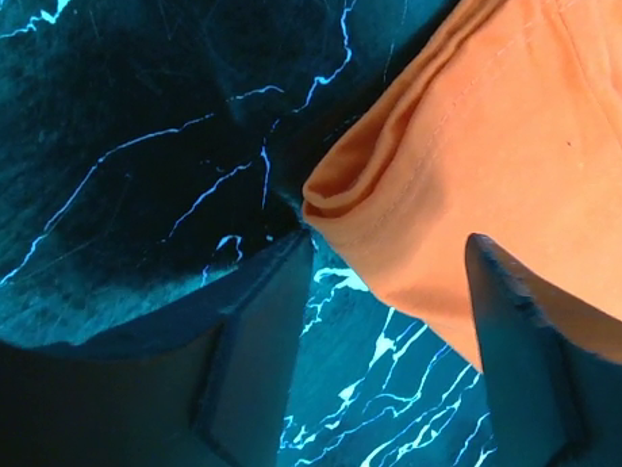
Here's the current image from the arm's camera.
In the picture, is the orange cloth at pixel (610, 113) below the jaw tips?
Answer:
No.
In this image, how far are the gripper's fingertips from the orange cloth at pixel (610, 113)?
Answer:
0.106 metres.
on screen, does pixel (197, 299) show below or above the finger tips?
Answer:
Below.
